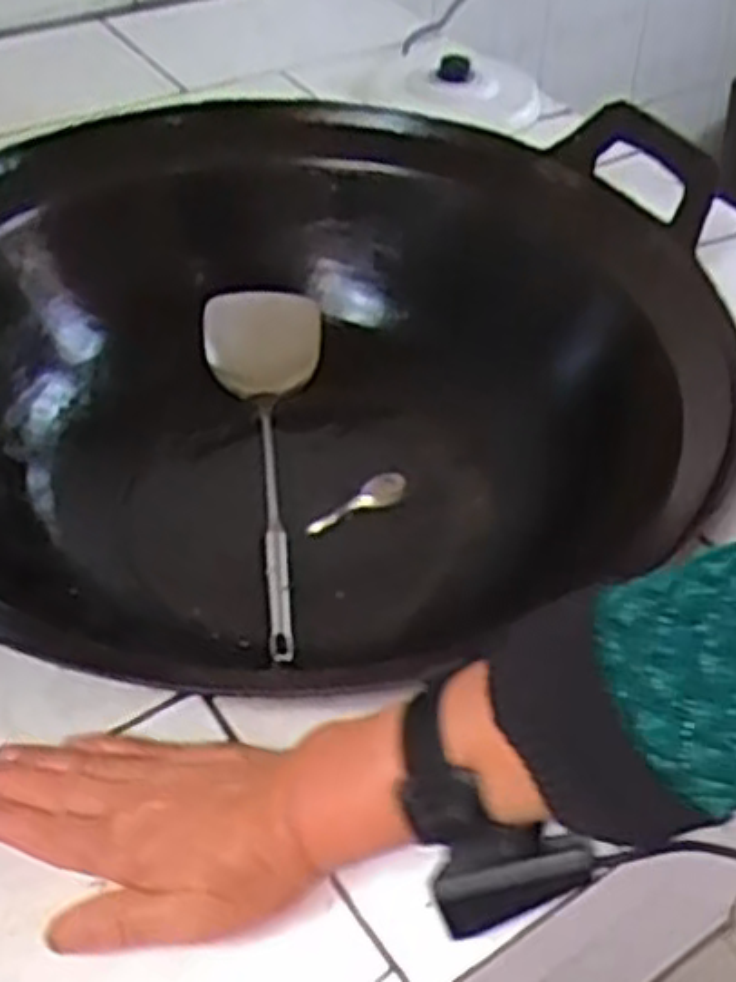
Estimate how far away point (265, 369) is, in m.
0.834
